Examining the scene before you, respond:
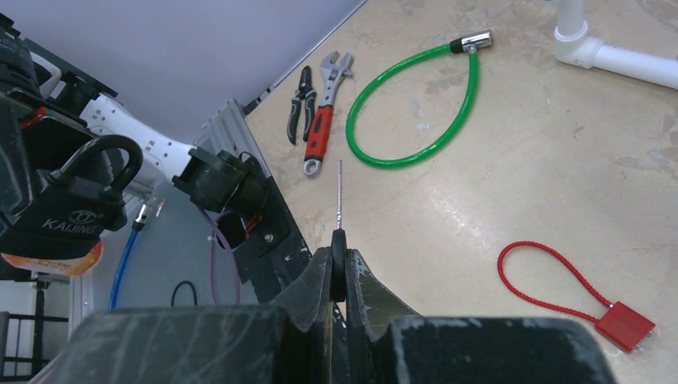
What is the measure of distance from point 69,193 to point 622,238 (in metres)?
0.465

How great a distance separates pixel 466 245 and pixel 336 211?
200mm

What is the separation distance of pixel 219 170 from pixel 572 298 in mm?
456

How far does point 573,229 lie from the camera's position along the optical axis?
36.8 cm

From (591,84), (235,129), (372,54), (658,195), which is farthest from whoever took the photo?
(235,129)

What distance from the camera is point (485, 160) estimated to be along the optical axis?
444 mm

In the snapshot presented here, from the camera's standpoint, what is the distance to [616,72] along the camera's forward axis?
398 mm

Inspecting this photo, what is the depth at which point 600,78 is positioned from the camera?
411mm

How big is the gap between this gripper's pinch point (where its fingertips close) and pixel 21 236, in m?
0.187

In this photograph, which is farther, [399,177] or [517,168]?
[399,177]

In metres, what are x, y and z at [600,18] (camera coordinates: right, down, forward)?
(0.326, -0.227, 0.439)

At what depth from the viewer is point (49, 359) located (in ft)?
7.082

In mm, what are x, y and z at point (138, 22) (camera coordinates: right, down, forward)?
(-358, -301, 593)

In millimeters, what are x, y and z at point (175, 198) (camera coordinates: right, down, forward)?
(-364, 4, 739)

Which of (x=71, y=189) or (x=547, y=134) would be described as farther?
(x=547, y=134)

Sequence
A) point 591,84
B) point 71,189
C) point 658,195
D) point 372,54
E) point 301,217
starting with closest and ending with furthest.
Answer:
point 71,189
point 658,195
point 591,84
point 301,217
point 372,54

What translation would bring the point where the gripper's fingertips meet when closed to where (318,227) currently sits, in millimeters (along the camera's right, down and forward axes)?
(-39, 21, 388)

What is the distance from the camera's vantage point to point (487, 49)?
50.5 cm

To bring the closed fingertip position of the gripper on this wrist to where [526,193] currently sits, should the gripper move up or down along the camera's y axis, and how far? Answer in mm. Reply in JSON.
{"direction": "up", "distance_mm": 30}

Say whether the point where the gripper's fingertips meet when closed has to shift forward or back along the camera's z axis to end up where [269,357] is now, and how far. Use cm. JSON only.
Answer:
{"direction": "back", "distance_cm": 11.7}

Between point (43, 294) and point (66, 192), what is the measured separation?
3208 millimetres

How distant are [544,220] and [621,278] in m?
0.087

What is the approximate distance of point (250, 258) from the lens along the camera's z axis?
1.874 ft

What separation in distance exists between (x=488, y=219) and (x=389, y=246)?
0.129m

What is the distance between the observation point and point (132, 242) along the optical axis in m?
0.748

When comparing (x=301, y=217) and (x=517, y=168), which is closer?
(x=517, y=168)

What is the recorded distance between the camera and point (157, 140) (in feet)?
1.646
